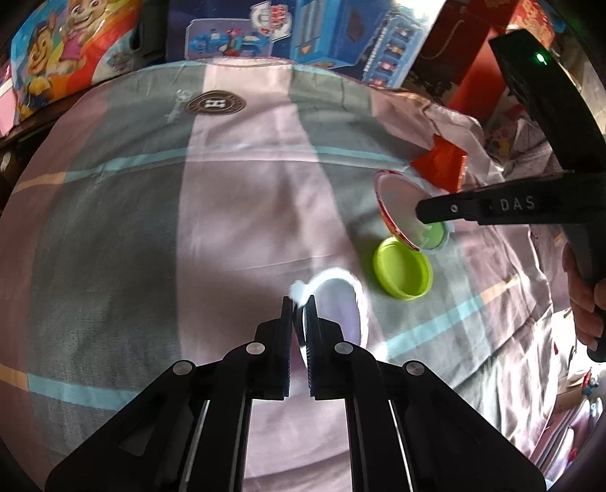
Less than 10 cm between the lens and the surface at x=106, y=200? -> No
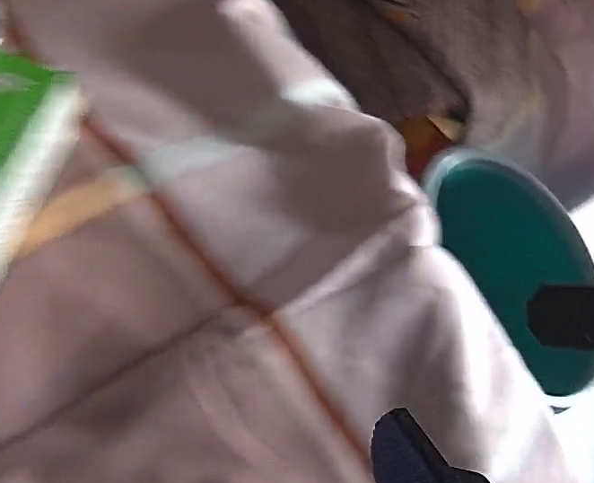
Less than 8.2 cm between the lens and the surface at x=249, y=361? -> No
